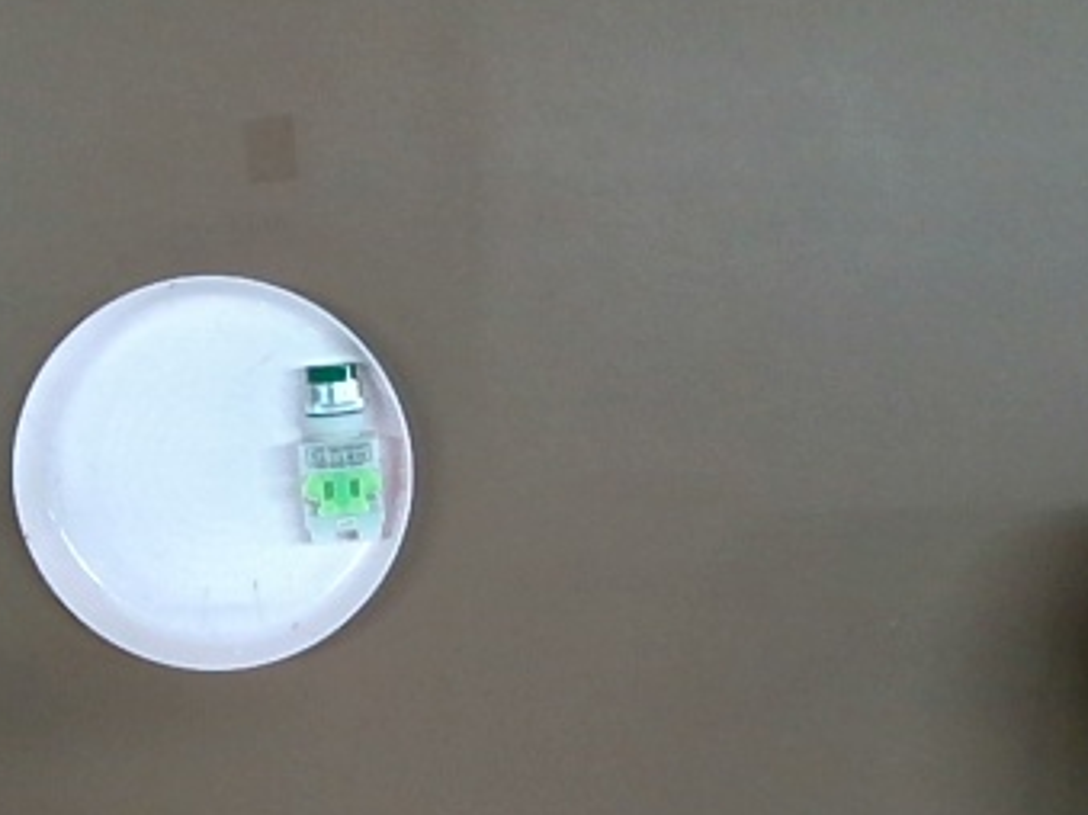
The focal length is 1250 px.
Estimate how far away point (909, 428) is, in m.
0.601
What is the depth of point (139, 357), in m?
0.584
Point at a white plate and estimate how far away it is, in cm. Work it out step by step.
Location: (155, 482)
Edges: (14, 473), (412, 473)
Span in the image = 412 - 14 = 398 px
True span ≈ 18.6 cm
Distance from the camera = focal length * true span / span in the image = 1250 * 18.6 / 398 = 58.4 cm
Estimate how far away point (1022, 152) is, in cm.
58.8
